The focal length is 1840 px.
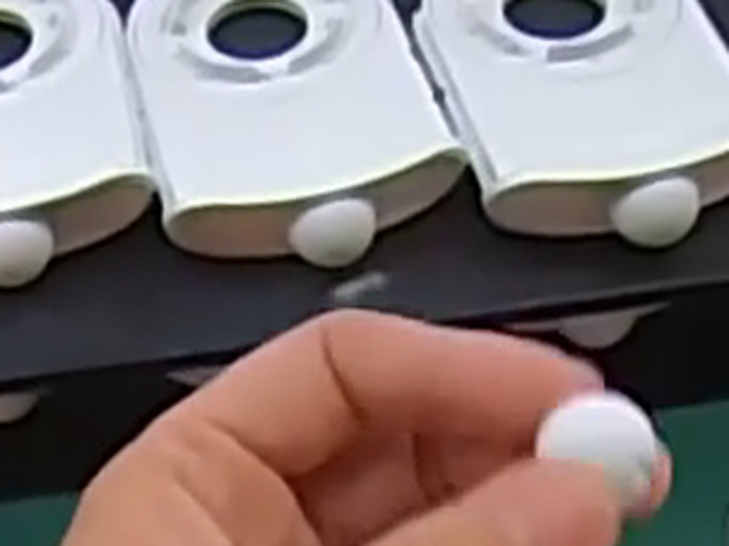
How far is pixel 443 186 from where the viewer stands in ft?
1.182

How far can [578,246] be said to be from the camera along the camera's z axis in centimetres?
36.2

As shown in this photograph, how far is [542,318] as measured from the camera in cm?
36.7

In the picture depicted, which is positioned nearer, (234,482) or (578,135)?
(234,482)

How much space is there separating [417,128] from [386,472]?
0.312 feet

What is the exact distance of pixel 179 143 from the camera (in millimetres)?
362

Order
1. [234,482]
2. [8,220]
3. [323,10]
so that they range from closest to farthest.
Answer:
[234,482] < [8,220] < [323,10]

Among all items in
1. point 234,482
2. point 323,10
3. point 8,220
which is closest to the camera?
point 234,482

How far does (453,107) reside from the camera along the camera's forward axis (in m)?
0.371

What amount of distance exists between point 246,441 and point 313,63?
0.120 m

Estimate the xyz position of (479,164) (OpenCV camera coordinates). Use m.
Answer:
(0.022, -0.021, 0.358)

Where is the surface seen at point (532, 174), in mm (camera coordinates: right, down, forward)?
(32, -19, 354)

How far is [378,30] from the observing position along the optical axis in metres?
0.386

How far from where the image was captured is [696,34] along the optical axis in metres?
0.381

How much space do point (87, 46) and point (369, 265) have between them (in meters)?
0.079

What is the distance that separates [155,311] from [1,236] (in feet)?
0.111

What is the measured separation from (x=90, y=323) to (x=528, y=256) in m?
0.087

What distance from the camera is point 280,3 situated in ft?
1.292

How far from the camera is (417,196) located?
0.359m

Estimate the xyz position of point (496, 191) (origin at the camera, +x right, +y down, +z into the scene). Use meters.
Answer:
(0.025, -0.016, 0.355)

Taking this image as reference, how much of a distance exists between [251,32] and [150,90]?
0.028 m
